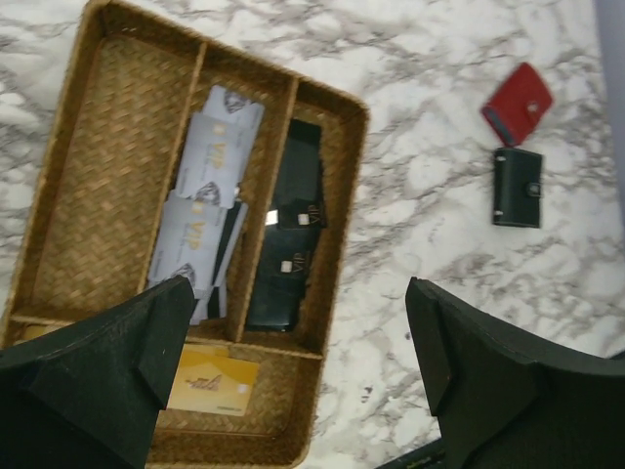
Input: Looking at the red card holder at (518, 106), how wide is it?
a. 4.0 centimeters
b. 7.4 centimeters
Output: b
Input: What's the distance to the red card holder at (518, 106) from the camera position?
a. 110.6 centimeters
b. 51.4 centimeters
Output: b
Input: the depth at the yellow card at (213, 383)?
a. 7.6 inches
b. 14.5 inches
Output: b
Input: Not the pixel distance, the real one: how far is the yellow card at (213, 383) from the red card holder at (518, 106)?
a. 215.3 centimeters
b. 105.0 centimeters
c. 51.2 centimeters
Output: c
